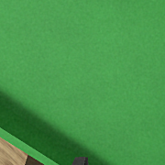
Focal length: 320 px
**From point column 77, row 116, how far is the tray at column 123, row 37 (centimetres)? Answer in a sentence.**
The Euclidean distance from point column 77, row 116 to the tray at column 123, row 37 measures 6.8 cm.

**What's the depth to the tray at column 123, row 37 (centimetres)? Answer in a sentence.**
The range from the camera to the tray at column 123, row 37 is 20.2 cm.

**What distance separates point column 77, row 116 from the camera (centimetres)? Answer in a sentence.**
Along the camera's viewing axis, point column 77, row 116 is 23.3 cm out.

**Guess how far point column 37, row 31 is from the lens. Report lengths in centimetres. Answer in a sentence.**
Point column 37, row 31 lies at roughly 20.4 cm from the camera.

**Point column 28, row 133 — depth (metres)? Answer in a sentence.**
Point column 28, row 133 has a depth from the camera of 0.230 m.

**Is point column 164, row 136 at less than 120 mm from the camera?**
Nope.

